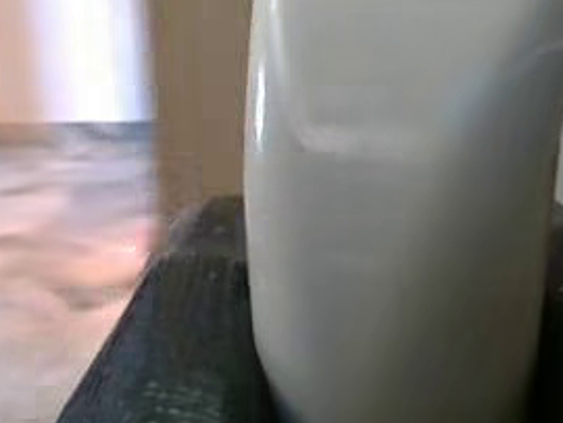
Would you say pixel (532, 378) sits under 3 cm away from the camera?
No.
Estimate the real-world distance between pixel (215, 269) and pixel (532, 378). Use cm.
2.5 cm.
Pixel (80, 405) — depth (cm)?
5.8 cm.
